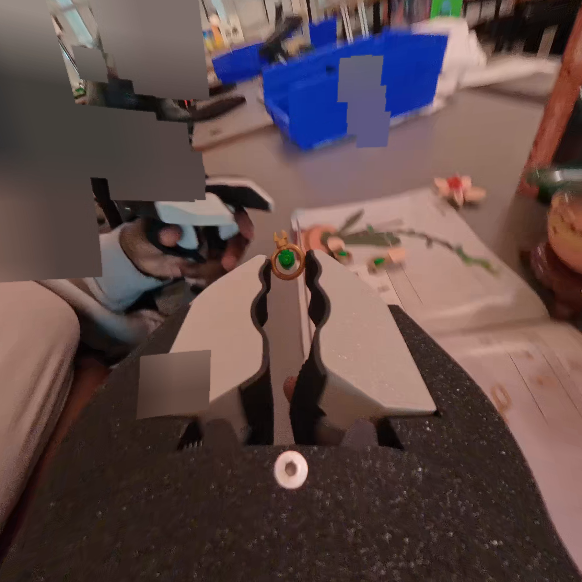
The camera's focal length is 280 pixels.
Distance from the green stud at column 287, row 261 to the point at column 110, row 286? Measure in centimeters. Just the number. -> 25.8
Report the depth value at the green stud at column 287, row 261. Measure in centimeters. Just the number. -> 14.0
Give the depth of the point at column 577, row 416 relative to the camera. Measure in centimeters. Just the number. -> 15.4
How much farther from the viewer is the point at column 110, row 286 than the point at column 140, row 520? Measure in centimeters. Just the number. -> 26.1
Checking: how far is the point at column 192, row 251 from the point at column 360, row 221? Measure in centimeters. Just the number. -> 19.7
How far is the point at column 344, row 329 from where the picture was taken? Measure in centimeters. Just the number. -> 8.5
